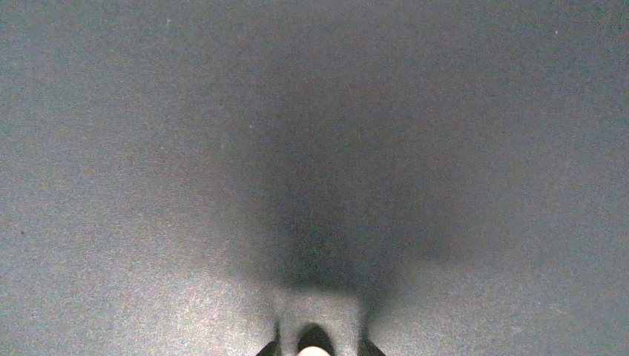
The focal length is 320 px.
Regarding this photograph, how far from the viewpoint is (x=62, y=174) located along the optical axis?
0.337 ft

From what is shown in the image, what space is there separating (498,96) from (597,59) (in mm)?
32

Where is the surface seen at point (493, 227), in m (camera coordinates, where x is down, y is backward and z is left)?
(0.016, -0.105, -0.060)

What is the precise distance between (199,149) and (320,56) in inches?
1.86

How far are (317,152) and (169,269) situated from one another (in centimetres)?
6.3

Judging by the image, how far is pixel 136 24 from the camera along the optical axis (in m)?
0.096

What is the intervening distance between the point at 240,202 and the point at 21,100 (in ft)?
0.247

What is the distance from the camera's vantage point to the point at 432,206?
10.4cm

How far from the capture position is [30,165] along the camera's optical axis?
0.336 ft

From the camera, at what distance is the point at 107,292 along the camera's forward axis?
0.357 feet

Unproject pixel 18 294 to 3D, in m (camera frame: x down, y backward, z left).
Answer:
(0.039, -0.109, 0.100)

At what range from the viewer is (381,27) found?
9.6 cm

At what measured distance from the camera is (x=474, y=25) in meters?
0.096

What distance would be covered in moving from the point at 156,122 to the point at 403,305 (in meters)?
0.101

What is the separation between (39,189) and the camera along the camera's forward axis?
104mm

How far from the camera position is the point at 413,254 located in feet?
0.350

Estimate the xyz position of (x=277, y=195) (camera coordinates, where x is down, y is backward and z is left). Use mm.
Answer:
(5, -104, 11)

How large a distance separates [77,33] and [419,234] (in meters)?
0.124
